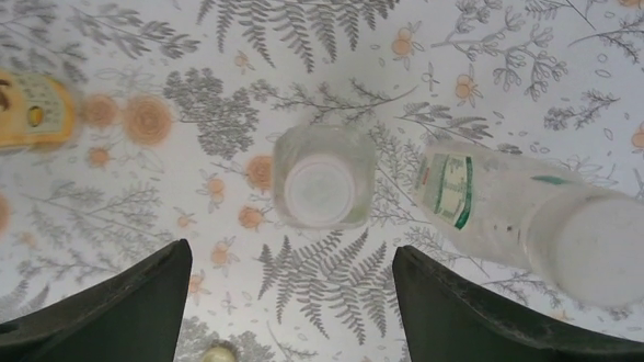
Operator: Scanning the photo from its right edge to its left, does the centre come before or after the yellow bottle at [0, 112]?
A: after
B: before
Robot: B
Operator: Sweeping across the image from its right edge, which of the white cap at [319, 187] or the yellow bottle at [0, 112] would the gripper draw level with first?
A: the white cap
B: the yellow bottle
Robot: A
